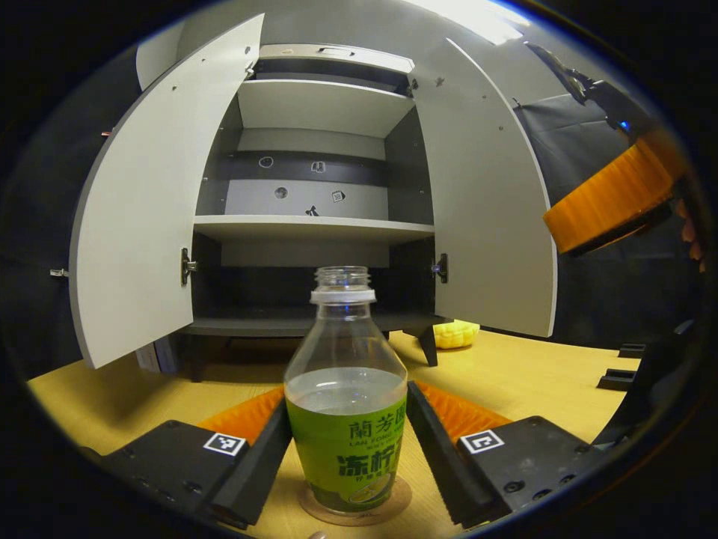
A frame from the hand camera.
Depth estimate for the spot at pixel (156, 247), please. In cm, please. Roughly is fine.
approx. 22 centimetres
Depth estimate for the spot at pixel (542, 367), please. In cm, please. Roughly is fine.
approx. 40 centimetres
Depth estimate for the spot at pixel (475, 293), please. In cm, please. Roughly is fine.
approx. 37 centimetres
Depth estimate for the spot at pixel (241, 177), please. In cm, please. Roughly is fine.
approx. 61 centimetres
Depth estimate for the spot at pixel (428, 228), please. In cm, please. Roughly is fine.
approx. 47 centimetres
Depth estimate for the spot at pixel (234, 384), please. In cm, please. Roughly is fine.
approx. 39 centimetres
